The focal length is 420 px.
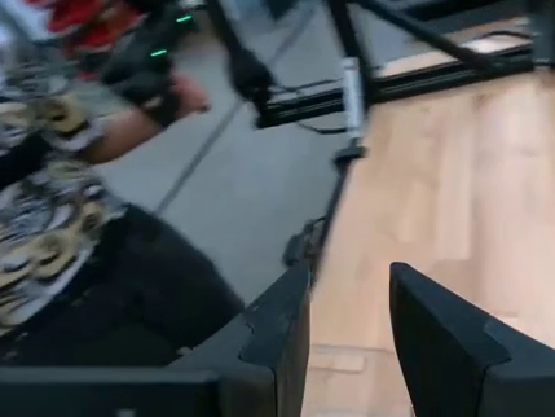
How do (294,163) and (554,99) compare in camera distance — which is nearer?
(554,99)

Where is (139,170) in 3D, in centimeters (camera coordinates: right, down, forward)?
(-103.9, -29.0, 327.8)

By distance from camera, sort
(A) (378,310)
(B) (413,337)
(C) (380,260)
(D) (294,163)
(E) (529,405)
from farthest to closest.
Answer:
1. (D) (294,163)
2. (C) (380,260)
3. (A) (378,310)
4. (B) (413,337)
5. (E) (529,405)

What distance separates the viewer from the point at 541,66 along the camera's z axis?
0.653m

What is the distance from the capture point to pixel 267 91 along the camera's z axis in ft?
3.003

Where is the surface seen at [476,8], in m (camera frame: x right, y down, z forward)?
(0.464, -0.466, 0.930)

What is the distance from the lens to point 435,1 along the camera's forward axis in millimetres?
936

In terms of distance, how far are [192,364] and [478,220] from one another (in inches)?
20.04

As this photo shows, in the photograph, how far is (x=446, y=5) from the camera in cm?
93.7

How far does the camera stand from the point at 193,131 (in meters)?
3.405

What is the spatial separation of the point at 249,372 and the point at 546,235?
0.492 m

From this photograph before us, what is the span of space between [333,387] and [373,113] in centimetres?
53.7

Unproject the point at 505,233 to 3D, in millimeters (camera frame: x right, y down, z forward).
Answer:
(266, 30, 467)

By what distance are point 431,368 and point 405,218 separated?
50.0cm

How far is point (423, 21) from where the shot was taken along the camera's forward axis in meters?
0.966

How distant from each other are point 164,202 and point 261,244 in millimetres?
990

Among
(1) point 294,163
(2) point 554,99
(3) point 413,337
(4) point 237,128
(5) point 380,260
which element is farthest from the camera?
(4) point 237,128

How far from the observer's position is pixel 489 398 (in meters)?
0.056

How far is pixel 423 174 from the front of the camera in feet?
1.982

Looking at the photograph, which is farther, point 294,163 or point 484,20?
point 294,163

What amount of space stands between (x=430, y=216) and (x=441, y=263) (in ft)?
0.266

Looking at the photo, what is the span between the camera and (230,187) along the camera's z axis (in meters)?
2.526
